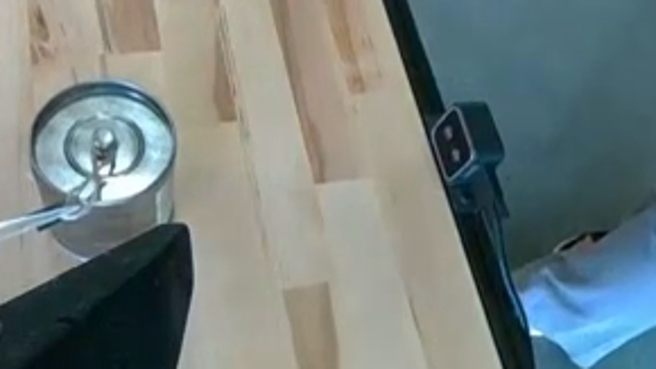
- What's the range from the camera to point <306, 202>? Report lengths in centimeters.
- 51.2 centimeters
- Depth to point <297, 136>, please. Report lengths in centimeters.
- 53.2 centimeters
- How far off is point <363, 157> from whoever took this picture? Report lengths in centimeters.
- 53.6 centimeters
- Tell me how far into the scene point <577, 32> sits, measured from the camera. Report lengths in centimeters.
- 186.3 centimeters
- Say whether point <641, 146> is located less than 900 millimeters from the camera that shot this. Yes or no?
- No
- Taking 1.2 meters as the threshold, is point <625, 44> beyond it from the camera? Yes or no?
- Yes
